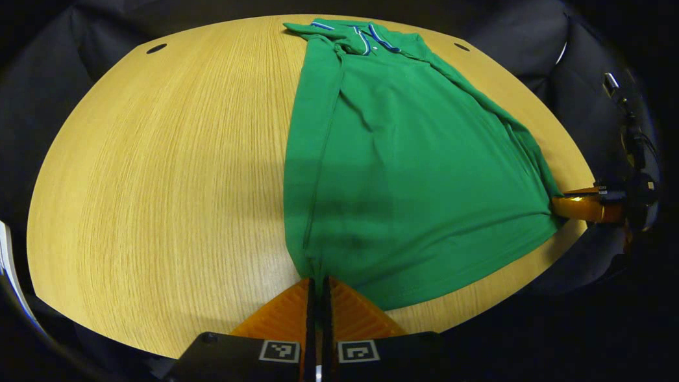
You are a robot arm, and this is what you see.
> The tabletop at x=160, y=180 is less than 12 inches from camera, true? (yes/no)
yes
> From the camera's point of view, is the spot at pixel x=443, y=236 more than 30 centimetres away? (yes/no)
no
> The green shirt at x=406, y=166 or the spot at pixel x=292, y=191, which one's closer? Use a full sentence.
Comparing the spot at pixel x=292, y=191 with the green shirt at x=406, y=166, the nearer to the camera is the spot at pixel x=292, y=191.
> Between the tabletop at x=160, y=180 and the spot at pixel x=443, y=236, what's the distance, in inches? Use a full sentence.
The real-world distance between the tabletop at x=160, y=180 and the spot at pixel x=443, y=236 is approximately 10 inches.
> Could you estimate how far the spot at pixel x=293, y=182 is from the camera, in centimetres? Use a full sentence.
The spot at pixel x=293, y=182 appears at a camera distance of 15 centimetres.
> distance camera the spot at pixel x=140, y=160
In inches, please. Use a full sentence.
The spot at pixel x=140, y=160 is at a depth of 5 inches.
